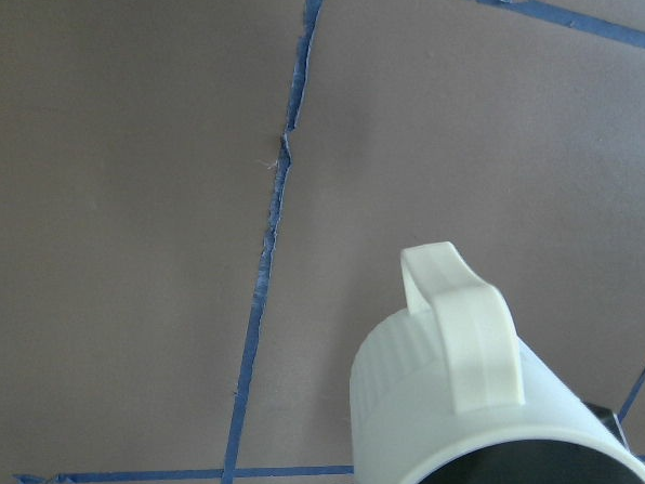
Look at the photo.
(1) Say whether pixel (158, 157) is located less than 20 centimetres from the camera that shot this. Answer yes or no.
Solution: no
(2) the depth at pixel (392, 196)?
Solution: roughly 35.6 centimetres
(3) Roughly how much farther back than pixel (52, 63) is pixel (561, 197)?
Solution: roughly 10.9 centimetres
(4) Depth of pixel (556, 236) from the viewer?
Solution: roughly 40.2 centimetres
